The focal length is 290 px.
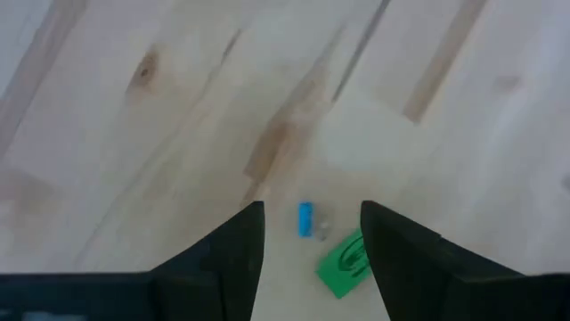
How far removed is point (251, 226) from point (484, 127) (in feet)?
0.435

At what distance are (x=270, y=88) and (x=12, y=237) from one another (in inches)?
5.18

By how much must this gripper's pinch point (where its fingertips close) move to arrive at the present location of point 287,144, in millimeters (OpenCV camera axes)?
(-10, -28, 26)

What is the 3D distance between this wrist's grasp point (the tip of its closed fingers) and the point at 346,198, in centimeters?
3.6

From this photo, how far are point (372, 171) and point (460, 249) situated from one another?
7.5cm

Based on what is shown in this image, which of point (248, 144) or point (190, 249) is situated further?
point (248, 144)

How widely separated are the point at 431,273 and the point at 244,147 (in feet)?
0.307

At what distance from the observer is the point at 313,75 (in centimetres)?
13.5

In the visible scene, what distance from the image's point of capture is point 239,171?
0.441ft

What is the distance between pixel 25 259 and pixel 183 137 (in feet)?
0.289

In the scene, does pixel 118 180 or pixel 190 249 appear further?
pixel 118 180

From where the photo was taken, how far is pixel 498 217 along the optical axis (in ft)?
0.492

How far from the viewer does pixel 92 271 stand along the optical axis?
13.0 centimetres

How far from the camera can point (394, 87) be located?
139 millimetres

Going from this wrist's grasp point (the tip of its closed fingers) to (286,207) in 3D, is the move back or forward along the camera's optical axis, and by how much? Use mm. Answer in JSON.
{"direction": "forward", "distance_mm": 28}

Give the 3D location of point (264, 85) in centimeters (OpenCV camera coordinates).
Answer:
(-1.0, -3.5, 13.3)

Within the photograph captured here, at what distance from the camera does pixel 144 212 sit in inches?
5.16

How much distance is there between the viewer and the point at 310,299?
0.142 metres

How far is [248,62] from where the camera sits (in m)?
0.131

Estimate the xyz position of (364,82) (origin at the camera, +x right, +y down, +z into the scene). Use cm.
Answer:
(3.7, -3.8, 13.8)

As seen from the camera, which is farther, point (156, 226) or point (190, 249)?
point (156, 226)

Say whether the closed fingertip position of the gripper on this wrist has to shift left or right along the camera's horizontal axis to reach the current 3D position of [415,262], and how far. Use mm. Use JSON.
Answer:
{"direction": "right", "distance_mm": 20}

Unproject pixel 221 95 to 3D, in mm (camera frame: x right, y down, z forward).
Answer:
(-30, -30, 131)

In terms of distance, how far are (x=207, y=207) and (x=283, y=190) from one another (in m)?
0.036

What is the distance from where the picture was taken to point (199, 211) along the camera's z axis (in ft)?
0.438
